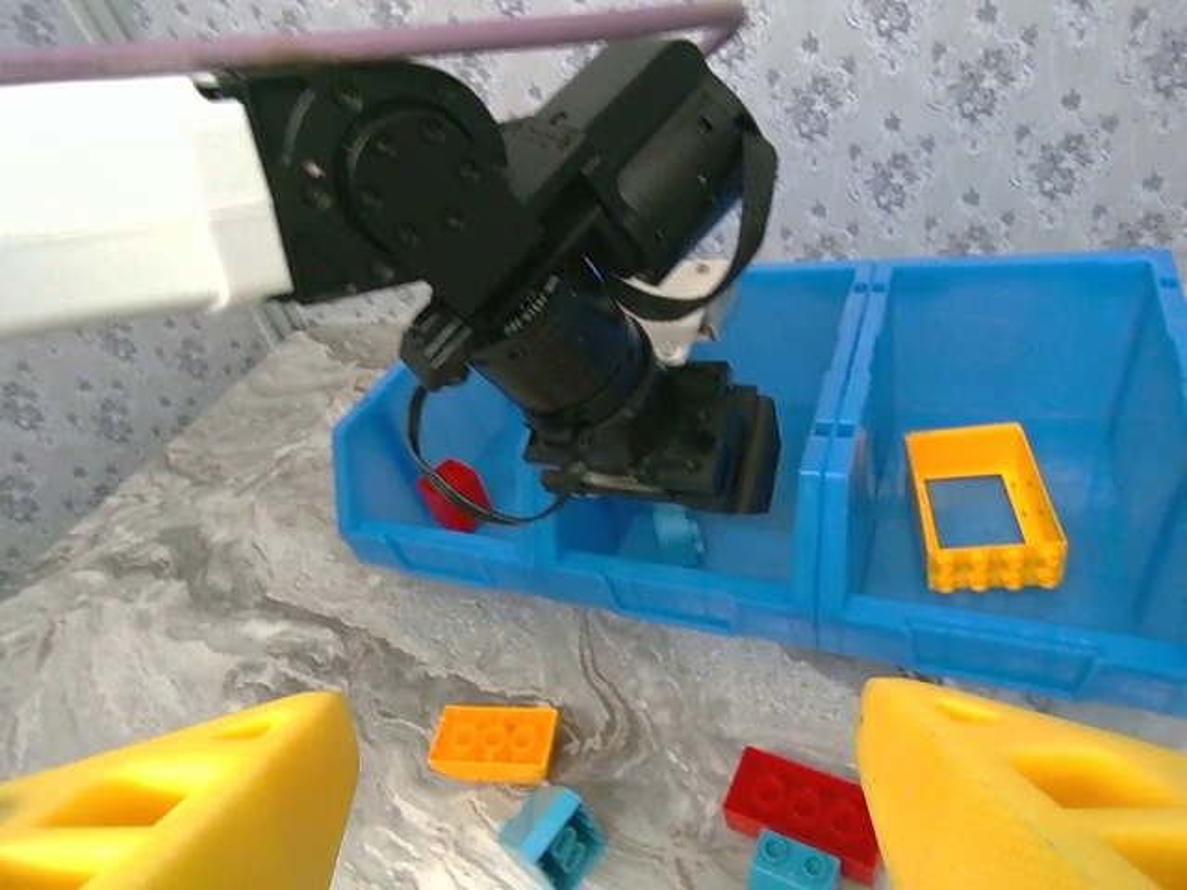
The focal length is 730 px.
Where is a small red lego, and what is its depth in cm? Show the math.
Position in the image: (781, 796)
Edge pixels: (799, 839), (826, 774)
Span in pixels = sqrt((826 - 799)^2 + (839 - 774)^2) = 70 px
Real span: about 2.9 cm
Distance = focal length * real span / span in pixels = 730 * 2.9 / 70 = 30.2 cm
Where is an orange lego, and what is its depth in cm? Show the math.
Position in the image: (485, 742)
Edge pixels: (492, 781), (494, 707)
Span in pixels = sqrt((494 - 492)^2 + (781 - 707)^2) = 74 px
Real span: about 3.6 cm
Distance = focal length * real span / span in pixels = 730 * 3.6 / 74 = 35.5 cm
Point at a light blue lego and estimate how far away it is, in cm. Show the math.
Position in the image: (785, 863)
Edge pixels: (753, 859), (837, 859)
Span in pixels = 837 - 753 = 84 px
Real span: about 3.2 cm
Distance = focal length * real span / span in pixels = 730 * 3.2 / 84 = 27.8 cm
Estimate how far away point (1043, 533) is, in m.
0.389
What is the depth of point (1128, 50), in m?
0.476
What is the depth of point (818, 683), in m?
0.370
